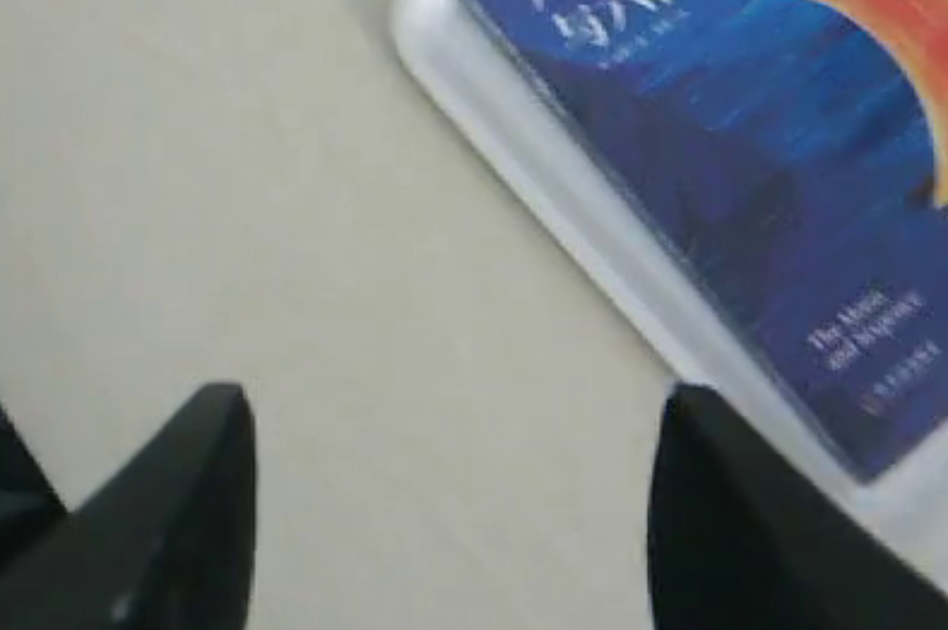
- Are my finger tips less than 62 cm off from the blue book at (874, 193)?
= Yes
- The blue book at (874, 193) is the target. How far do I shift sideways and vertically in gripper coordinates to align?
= Right: 13.9 cm; down: 7.9 cm
